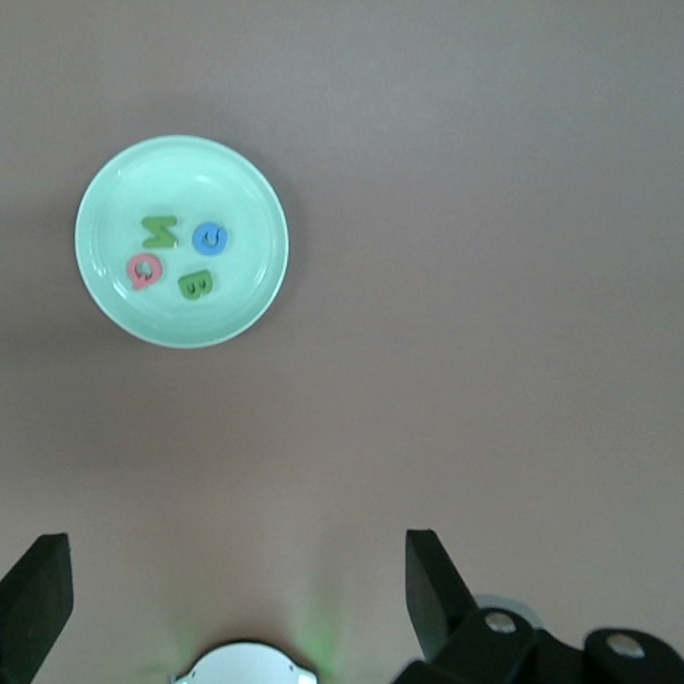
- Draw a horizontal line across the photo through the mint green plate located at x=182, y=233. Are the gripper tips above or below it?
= below
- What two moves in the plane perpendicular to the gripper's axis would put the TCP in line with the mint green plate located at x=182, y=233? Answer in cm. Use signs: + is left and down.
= (+7.6, -11.2)
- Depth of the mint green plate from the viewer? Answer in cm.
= 54.8
